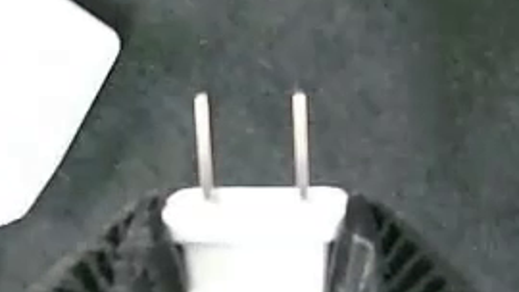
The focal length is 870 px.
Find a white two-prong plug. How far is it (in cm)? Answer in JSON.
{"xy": [252, 243], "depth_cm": 12.3}
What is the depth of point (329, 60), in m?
0.17
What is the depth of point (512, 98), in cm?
15.6
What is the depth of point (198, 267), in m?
0.12
